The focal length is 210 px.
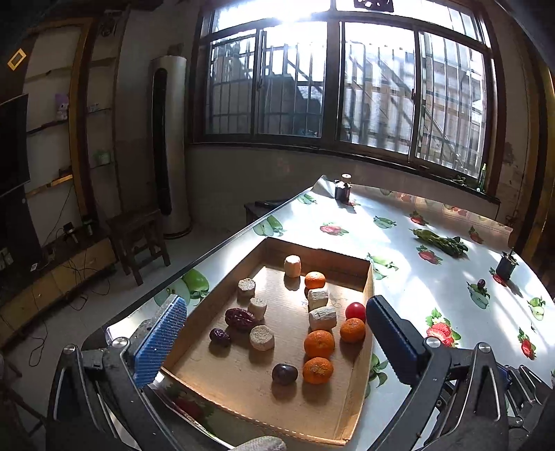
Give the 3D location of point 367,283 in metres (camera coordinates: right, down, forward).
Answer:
(0.147, 0.080, 0.317)

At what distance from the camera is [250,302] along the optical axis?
0.864 feet

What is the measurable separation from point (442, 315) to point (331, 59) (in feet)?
5.403

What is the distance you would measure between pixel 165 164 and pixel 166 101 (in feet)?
1.809

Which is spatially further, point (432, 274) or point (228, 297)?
point (432, 274)

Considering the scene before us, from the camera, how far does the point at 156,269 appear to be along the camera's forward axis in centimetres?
143.9

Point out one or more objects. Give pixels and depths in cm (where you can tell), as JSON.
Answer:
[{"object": "shallow cardboard tray", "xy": [368, 288], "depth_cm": 30.2}, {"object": "dark plum", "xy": [284, 374], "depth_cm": 18.1}, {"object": "dark jar", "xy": [343, 188], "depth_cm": 70.8}, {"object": "red tomato", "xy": [356, 311], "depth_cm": 25.8}, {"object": "small dark box", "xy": [506, 265]}]

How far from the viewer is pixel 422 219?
62.7cm

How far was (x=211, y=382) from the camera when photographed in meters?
0.179

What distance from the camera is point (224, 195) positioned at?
1.847 m

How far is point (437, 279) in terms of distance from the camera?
0.346 meters

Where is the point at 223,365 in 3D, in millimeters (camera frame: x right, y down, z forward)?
(-59, 147, 201)

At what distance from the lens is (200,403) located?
0.153 metres

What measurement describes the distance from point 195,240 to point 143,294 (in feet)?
2.505

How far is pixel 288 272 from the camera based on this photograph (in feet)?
1.137

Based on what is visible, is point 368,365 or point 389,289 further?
point 389,289

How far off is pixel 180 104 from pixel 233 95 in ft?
1.629

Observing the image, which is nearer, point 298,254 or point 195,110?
point 298,254
